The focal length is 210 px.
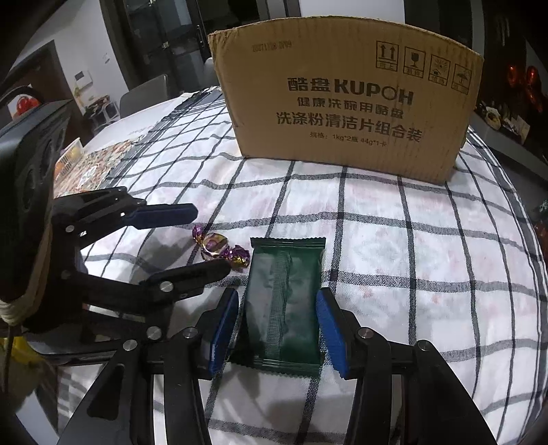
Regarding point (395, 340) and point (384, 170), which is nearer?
point (395, 340)

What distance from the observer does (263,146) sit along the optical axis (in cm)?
21.1

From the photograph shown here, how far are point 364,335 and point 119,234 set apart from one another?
10.18 inches

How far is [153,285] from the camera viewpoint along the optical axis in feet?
0.313

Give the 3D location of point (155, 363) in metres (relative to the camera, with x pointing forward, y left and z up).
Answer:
(0.058, 0.045, -0.047)

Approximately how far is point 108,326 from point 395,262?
0.590 ft

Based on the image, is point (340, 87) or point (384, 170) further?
point (384, 170)

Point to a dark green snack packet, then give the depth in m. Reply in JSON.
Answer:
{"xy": [284, 301], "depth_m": 0.125}

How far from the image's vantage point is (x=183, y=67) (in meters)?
1.157

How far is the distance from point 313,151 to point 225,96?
0.104 m

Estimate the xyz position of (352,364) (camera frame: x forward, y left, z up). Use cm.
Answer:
(6.3, -2.7, -4.7)

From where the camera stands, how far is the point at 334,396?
0.094 metres

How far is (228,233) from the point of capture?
174mm

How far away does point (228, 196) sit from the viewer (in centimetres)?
20.0

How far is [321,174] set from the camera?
20.0 cm

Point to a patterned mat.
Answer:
(96, 164)

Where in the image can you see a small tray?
[70, 154]

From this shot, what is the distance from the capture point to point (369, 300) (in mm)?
126

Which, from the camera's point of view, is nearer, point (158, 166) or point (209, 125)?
point (158, 166)

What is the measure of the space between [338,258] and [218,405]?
13.0 cm
